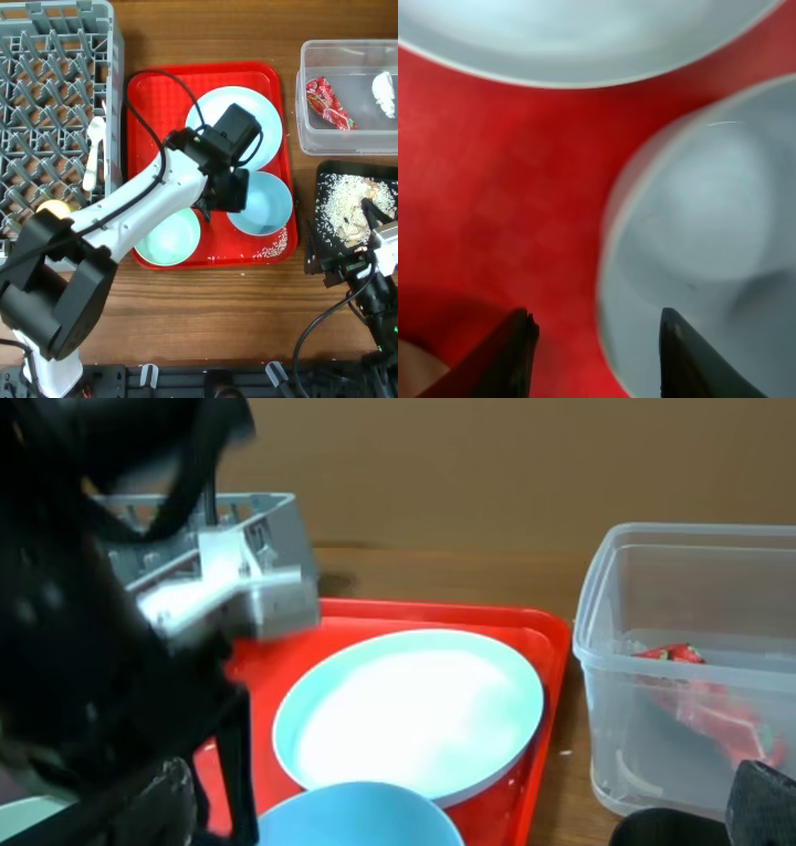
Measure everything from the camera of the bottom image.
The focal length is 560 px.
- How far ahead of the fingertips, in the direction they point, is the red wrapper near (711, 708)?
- About 13.9 cm.
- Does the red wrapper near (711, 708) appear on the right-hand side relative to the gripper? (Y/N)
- Y.
